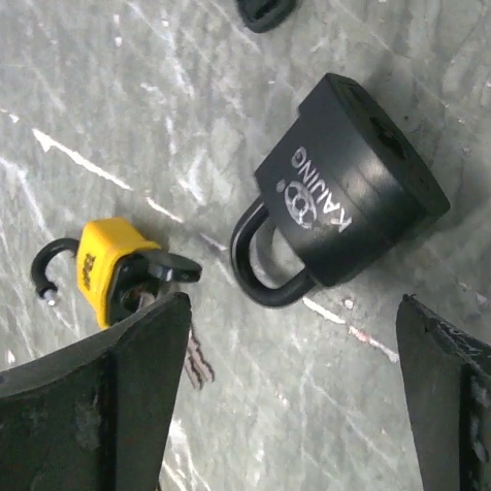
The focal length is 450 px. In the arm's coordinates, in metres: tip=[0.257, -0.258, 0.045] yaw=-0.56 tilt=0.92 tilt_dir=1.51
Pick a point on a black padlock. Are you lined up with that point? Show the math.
Black padlock: at (347, 185)
Spot straight below the gripper: (339, 287)
Offset right in the picture ≈ 0.018 m
Offset up in the picture ≈ 0.039 m
Picture right, in the arm's axes = (cos(yaw), sin(yaw)) = (cos(-0.56), sin(-0.56)) = (0.847, -0.531)
Picture up, in the arm's axes = (-sin(yaw), cos(yaw)) = (0.531, 0.847)
Move = offset right × picture right + offset up × picture up = 0.018 × (0.847, -0.531) + 0.039 × (0.531, 0.847) = (0.036, 0.023) m
New position = tip + move = (0.257, -0.258) + (0.036, 0.023) = (0.293, -0.235) m
Length of the move = √(0.036² + 0.023²) = 0.043 m
Lined up (within 0.02 m)? 0.043 ≥ 0.02, so no
